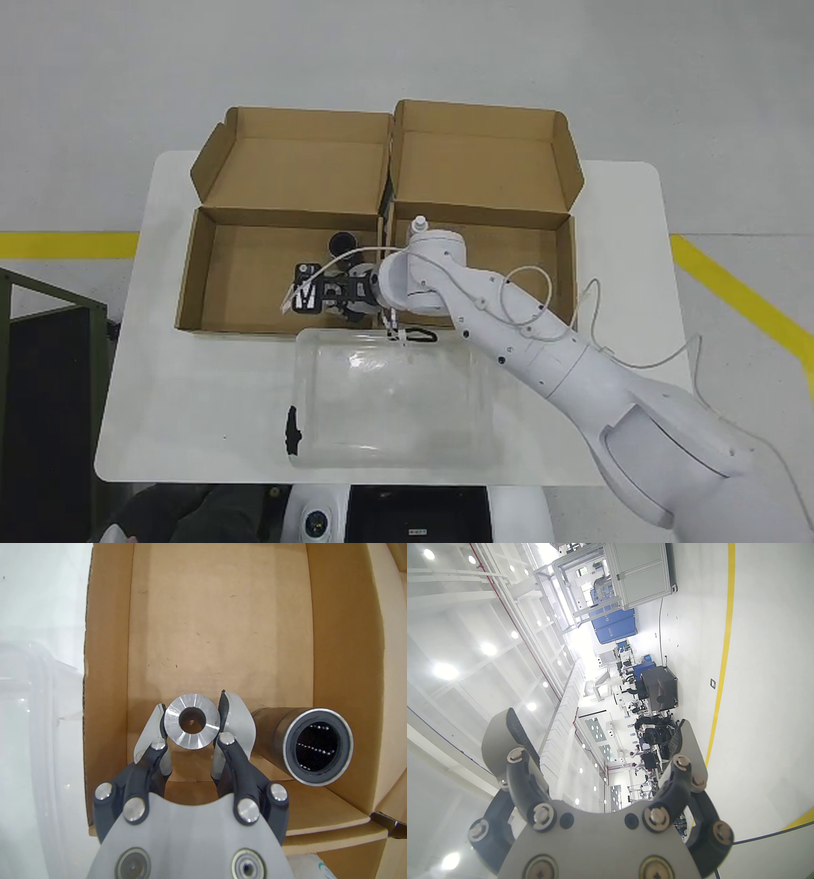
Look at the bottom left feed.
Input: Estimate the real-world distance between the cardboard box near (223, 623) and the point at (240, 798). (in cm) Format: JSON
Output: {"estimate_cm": 15.9}
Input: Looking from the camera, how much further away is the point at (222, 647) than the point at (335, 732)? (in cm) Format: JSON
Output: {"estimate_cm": 6.4}
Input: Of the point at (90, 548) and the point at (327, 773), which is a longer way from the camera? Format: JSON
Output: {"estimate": "point at (90, 548)"}
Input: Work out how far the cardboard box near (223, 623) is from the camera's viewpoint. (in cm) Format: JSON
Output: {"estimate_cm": 15.8}
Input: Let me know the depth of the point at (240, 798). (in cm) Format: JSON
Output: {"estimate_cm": 6.0}
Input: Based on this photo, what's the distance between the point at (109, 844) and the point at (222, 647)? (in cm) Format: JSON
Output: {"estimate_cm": 16.4}
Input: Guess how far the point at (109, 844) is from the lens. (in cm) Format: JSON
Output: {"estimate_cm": 4.8}
